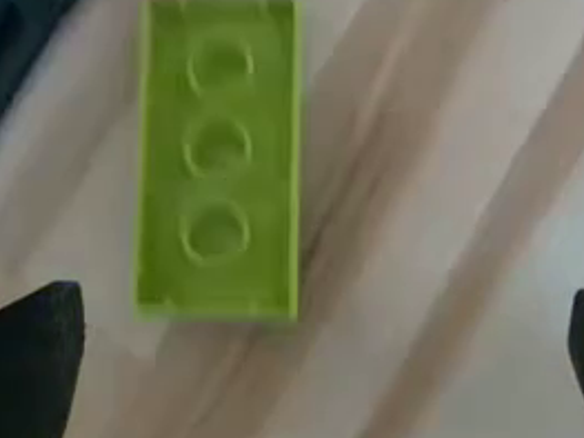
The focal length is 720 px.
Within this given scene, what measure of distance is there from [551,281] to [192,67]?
82 millimetres

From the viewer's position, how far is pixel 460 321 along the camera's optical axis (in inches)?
5.71

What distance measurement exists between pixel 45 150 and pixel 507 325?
10.1 centimetres

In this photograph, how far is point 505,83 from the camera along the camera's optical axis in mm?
148

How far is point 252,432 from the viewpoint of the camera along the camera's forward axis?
146 mm

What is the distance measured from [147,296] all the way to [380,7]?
7.6 cm

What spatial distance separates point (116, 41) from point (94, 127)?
0.019 m

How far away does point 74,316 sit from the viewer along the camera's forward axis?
104mm

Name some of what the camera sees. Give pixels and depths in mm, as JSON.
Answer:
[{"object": "green brick", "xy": [216, 154], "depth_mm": 139}]

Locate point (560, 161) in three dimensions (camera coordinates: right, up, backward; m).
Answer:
(0.053, 0.012, -0.146)

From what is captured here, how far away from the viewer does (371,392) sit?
14.5 centimetres

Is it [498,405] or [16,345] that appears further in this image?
[498,405]

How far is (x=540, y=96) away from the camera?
0.148 metres

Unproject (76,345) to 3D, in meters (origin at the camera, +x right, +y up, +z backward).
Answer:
(-0.032, -0.018, -0.106)

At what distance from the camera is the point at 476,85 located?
0.148 meters

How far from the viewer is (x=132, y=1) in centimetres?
15.3
